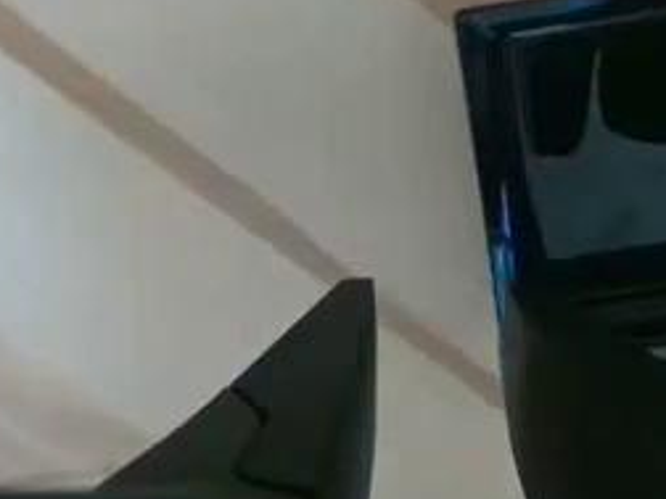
What's the depth of the spot at (85, 175) in this frame? Round it.
about 14cm
distance camera the spot at (339, 452)
Round it.
about 7cm
Estimate the camera's range to the spot at (186, 120). Round it.
about 13cm
Need the camera-distance difference: the spot at (421, 323) minus the spot at (593, 402). Round it.
about 7cm
Distance, the spot at (421, 323) to the spot at (339, 452)? Round it.
about 7cm
How long would a straight line from the spot at (593, 402) to the spot at (85, 175) be? Round it.
about 9cm
What is the distance between the spot at (617, 347) and the spot at (186, 120), measured point to point? Round it.
about 7cm
